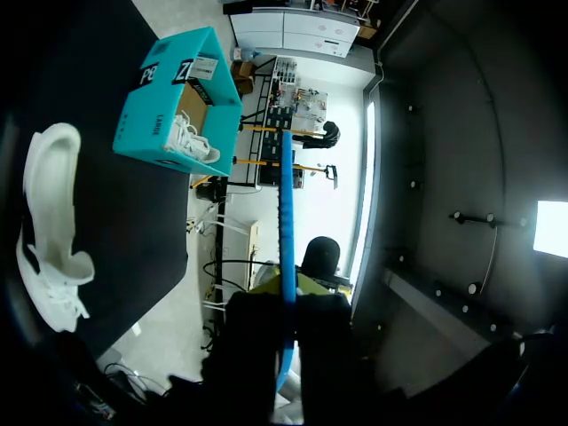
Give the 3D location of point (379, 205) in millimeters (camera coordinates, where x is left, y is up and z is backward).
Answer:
(-1615, 58, -3049)

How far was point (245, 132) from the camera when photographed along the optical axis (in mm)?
2950

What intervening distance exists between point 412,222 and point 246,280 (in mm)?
2961

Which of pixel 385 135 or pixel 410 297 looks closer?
pixel 410 297

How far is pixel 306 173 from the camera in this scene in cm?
309.1

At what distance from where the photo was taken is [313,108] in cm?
304.9

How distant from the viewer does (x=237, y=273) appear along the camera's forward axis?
10.865 feet

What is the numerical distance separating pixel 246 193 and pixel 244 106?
1627 millimetres

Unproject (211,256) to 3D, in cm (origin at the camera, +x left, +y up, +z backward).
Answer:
(131.5, -81.1, -294.0)

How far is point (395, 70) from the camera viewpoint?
98.62 inches

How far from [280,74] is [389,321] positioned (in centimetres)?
504.1

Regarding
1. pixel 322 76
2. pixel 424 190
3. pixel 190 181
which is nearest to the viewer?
pixel 190 181

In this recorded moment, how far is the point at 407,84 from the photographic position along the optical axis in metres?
2.601

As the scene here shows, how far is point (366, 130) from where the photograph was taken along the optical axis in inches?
121.56

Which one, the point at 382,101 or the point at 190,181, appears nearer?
the point at 190,181

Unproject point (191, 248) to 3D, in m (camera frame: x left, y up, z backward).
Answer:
(1.271, -0.526, -2.170)

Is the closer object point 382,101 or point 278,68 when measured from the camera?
point 278,68

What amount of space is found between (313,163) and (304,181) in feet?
1.131

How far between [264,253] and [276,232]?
1.461 ft

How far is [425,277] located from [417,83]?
3.542m

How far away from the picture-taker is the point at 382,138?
296.9 centimetres

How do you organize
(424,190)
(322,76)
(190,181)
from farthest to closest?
(322,76)
(424,190)
(190,181)

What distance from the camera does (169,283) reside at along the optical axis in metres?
0.496
